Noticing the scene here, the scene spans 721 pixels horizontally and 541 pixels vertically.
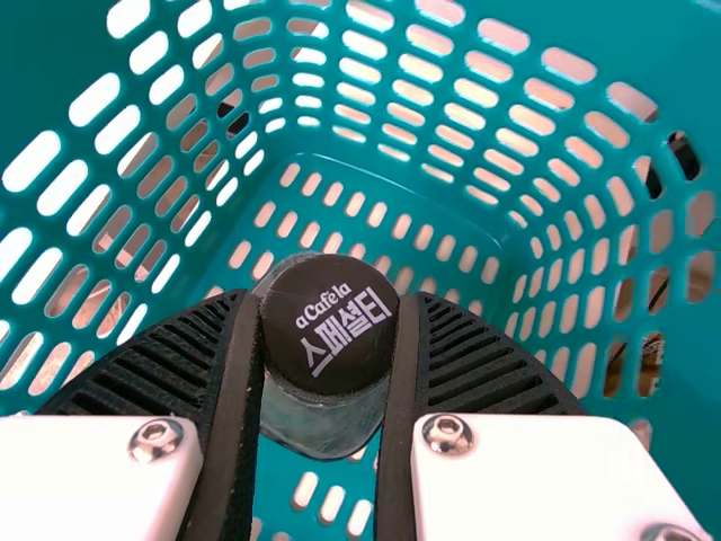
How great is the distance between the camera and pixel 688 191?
0.18 m

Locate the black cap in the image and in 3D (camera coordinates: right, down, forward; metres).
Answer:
[329,327], at (-0.008, 0.017, 0.114)

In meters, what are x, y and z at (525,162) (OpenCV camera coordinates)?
(0.098, -0.060, 0.260)

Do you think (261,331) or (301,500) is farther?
(301,500)

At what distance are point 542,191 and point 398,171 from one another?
3.97 inches

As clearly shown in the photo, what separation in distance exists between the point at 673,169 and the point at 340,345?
0.17m

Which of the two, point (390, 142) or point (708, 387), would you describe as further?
point (390, 142)

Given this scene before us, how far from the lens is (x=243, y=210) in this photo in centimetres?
30.9

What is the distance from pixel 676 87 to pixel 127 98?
9.08 inches

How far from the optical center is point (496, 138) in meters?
0.26

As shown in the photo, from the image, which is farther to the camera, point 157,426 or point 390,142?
point 390,142

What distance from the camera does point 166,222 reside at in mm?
238

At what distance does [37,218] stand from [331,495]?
20.8cm

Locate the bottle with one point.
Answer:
[321,426]

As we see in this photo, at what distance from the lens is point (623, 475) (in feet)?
0.20

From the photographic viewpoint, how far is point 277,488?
0.838ft

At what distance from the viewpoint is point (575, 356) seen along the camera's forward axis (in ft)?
0.66

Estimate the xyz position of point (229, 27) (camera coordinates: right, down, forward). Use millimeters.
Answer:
(-66, -118, 219)

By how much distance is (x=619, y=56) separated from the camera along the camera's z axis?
191 mm
